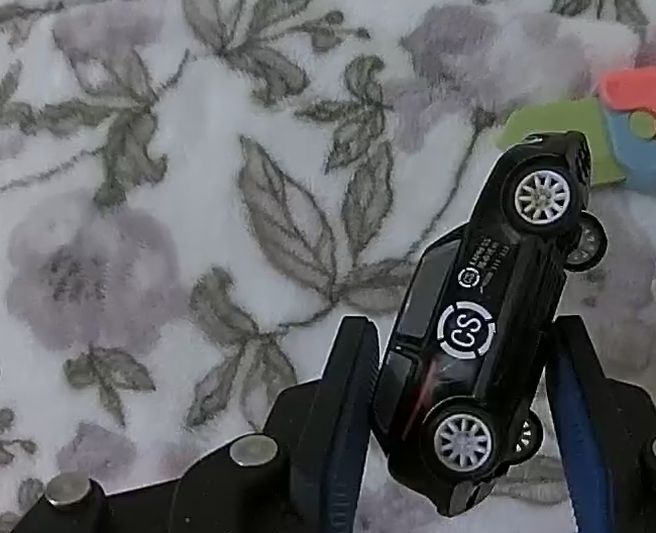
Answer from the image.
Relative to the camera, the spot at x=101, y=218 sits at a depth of 216 mm.
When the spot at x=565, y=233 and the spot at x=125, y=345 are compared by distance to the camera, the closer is the spot at x=565, y=233.
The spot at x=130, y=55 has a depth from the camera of 229 mm.
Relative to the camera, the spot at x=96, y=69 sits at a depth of 231 mm.
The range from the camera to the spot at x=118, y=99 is 226 mm.
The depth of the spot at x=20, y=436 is 204 mm.
